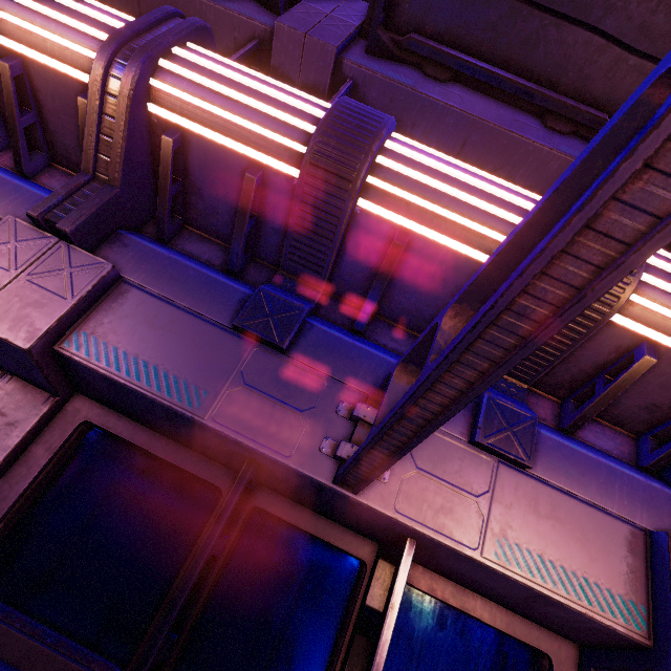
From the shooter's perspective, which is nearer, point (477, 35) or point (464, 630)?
point (464, 630)

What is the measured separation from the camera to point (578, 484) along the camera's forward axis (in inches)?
92.0

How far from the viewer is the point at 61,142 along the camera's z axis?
2855 mm

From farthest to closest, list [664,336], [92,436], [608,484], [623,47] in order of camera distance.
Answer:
[623,47]
[92,436]
[608,484]
[664,336]

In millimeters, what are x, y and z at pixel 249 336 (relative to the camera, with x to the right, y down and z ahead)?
(-621, 4, 2408)

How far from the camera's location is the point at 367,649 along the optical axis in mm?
2131

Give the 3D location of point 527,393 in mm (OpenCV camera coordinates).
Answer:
(1597, 483, 2785)

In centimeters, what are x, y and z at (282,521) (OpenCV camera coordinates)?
(-40, 140, 252)

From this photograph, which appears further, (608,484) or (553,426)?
(553,426)

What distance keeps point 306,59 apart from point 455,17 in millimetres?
1929

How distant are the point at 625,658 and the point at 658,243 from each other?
291cm

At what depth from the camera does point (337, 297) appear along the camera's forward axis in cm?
289

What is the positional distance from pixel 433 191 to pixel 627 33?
3914 mm

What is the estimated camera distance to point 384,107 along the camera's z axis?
179 inches

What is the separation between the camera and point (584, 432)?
2713 mm

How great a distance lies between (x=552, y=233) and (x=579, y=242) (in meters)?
0.06

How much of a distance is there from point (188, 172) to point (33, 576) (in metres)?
3.02

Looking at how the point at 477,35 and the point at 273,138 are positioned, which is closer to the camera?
the point at 273,138

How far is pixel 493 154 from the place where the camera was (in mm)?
4477

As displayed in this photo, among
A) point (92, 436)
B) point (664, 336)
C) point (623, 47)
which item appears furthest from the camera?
point (623, 47)

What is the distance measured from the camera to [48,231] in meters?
2.38

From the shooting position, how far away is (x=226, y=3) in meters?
4.50

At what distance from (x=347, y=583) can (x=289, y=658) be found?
0.56 metres
